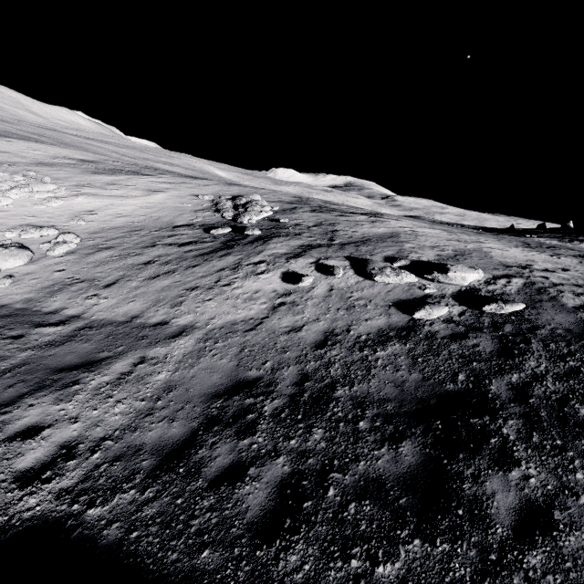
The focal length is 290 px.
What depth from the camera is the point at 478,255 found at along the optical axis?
1355 cm

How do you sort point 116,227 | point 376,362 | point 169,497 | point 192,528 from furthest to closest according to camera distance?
point 116,227 > point 376,362 > point 169,497 > point 192,528

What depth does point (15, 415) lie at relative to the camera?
19.6 ft

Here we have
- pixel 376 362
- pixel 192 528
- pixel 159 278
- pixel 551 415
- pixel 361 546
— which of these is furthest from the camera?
pixel 159 278

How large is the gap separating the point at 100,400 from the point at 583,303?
43.8 ft

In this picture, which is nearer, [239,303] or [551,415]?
[551,415]

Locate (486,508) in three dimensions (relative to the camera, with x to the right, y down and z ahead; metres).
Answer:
(2.68, 2.98, 4.02)

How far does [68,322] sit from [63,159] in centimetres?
2638

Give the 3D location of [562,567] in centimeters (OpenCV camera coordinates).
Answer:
(317, 322, 342)

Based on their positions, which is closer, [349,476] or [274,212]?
[349,476]

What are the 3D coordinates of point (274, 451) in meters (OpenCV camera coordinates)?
(-0.31, 2.79, 5.12)

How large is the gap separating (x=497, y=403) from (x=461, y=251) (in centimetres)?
1035

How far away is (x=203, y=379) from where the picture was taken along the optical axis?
6.91m

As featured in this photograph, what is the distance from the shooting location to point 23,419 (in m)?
5.92

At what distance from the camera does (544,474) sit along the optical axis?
14.3 ft

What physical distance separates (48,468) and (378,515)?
5576 millimetres

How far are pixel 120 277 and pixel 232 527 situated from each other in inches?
418

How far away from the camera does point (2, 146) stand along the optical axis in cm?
2728

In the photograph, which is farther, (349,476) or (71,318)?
(71,318)

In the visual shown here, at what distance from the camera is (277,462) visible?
194 inches

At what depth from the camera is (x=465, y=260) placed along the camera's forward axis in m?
12.4

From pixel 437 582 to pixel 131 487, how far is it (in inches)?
179

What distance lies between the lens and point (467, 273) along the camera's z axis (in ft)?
32.0
